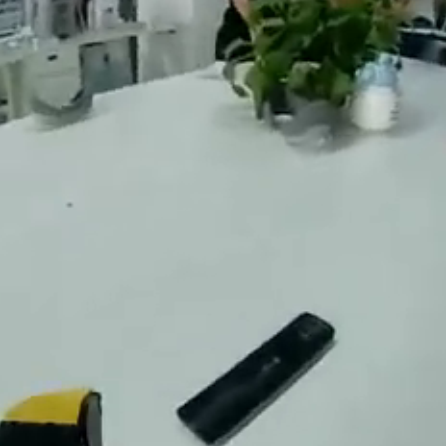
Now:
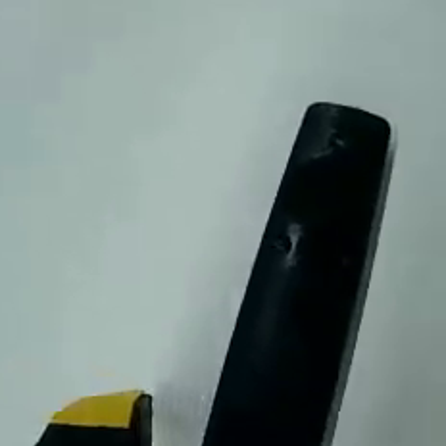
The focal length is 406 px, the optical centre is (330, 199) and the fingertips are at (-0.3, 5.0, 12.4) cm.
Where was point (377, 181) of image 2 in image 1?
[315, 351]
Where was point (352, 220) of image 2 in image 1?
[295, 361]
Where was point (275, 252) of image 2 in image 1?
[261, 363]
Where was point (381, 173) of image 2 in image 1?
[319, 349]
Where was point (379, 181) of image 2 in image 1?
[316, 352]
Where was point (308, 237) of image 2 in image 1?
[280, 363]
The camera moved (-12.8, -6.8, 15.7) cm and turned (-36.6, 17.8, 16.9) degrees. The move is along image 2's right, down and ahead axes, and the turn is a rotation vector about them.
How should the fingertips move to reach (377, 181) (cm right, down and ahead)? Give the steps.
Match in image 1: (315, 351)
Lens distortion: small
Without the rotation = (315, 351) rotated by (36.6, -17.8, -16.9) degrees = (190, 102)
Shift in x = 190 - 377 = -187 px
Pixels from centre = 190 - 330 = -140 px
Depth = (focal length × move right - pixels from centre × move ahead) / shift = (406 × (-12.8) - (-140) × 15.7) / (-187) = (-5196.8 - (-2198)) / (-187) = -2998.8 / (-187) = 16.0 cm
Right of the camera = (x - centre x) × depth / focal length = (377 - 330) × 16.0 / 406 = 1.9 cm
Down from the camera = (y - centre y) × depth / focal length = (181 - 199) × 16.0 / 406 = -0.7 cm
From the fingertips = (right, down, depth) - fingertips = (1.9, -0.7, 16.0) - (-0.3, 5.0, 12.4) = (2.2, -5.7, 3.6) cm
Between the fingers? no
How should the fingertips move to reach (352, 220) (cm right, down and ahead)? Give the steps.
Match in image 1: (295, 361)
Lens distortion: large, but it mostly cancels out here
Without the rotation = (295, 361) rotated by (36.6, -17.8, -16.9) degrees = (174, 118)
Shift in x = 174 - 352 = -178 px
Pixels from centre = 174 - 330 = -156 px
Depth = (focal length × move right - pixels from centre × move ahead) / shift = (406 × (-12.8) - (-156) × 15.7) / (-178) = (-5196.8 - (-2449.2)) / (-178) = -2747.6 / (-178) = 15.4 cm
Right of the camera = (x - centre x) × depth / focal length = (352 - 330) × 15.4 / 406 = 0.8 cm
Down from the camera = (y - centre y) × depth / focal length = (220 - 199) × 15.4 / 406 = 0.8 cm
From the fingertips = (right, down, depth) - fingertips = (0.8, 0.8, 15.4) - (-0.3, 5.0, 12.4) = (1.1, -4.2, 3.0) cm
Between the fingers? no
